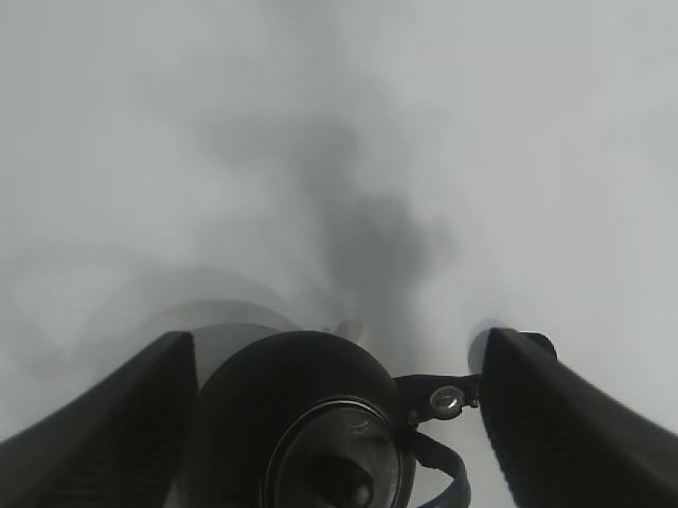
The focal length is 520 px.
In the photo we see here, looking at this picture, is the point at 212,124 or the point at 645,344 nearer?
the point at 212,124

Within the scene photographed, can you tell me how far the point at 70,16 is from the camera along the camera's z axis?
31.2 cm

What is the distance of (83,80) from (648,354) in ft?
1.81

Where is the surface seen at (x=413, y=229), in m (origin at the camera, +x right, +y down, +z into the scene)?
(0.061, -0.002, 0.412)

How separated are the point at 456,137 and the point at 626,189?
223 mm

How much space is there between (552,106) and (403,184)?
7.83 inches

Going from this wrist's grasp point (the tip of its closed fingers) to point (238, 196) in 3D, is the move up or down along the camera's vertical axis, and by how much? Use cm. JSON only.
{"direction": "up", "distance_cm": 5.5}

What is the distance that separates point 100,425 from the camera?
0.08 m

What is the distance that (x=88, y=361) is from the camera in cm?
29.7

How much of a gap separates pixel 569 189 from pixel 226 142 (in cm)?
33.4

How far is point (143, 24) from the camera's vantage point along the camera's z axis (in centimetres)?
33.2

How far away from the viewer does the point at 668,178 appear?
579mm

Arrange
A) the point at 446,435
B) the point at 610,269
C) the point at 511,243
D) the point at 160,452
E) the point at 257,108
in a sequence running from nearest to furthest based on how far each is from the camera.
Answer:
1. the point at 160,452
2. the point at 257,108
3. the point at 446,435
4. the point at 511,243
5. the point at 610,269

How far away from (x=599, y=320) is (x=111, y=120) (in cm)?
45.1

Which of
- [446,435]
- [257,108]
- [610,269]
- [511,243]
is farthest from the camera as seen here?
[610,269]

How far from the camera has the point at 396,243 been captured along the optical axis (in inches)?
15.88

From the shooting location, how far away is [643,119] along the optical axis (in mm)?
570

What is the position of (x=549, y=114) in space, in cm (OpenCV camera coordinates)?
(20.3, -11.1, 50.2)

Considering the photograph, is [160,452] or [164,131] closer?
[160,452]

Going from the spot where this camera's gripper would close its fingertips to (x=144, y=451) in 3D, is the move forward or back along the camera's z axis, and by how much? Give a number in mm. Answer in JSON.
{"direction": "back", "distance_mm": 29}

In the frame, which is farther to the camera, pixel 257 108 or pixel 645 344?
pixel 645 344

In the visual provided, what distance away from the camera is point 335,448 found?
0.26m

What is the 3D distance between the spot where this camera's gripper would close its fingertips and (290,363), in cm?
16.5

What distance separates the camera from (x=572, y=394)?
0.289 ft

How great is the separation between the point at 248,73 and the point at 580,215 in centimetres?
34.0

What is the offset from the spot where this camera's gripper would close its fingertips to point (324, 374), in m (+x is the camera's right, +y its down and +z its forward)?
(-0.006, 0.044, 0.156)

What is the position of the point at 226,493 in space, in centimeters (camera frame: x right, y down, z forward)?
(-5.2, 12.4, 24.8)
